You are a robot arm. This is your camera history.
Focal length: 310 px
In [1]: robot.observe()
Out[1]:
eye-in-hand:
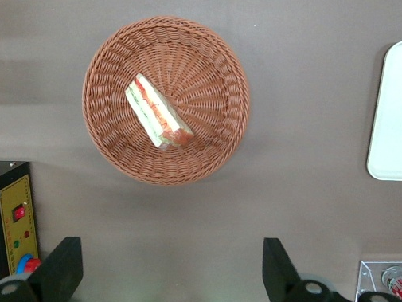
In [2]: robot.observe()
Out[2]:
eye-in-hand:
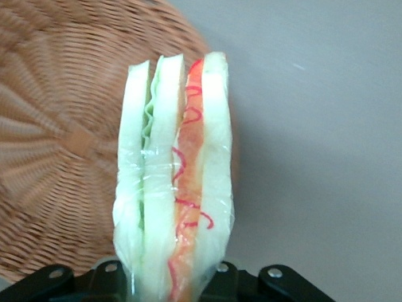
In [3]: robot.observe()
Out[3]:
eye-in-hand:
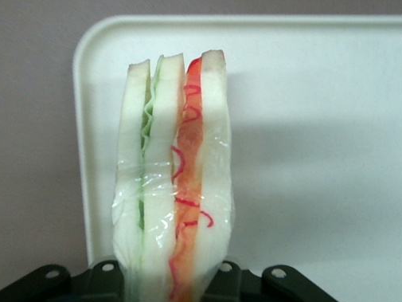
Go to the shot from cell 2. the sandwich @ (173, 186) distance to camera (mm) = 121
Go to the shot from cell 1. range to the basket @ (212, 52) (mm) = 536
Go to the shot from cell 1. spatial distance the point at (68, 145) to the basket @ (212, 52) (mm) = 333
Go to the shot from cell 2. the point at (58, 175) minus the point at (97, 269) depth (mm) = 192
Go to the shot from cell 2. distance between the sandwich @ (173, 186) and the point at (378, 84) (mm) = 230
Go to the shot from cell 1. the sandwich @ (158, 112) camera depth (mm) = 498
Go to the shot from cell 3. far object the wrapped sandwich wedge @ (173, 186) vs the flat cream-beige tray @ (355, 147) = flat cream-beige tray
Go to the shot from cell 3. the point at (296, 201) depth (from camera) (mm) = 228
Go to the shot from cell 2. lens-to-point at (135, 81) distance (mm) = 142
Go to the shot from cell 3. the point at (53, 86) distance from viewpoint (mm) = 209
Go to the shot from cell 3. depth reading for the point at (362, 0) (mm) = 205
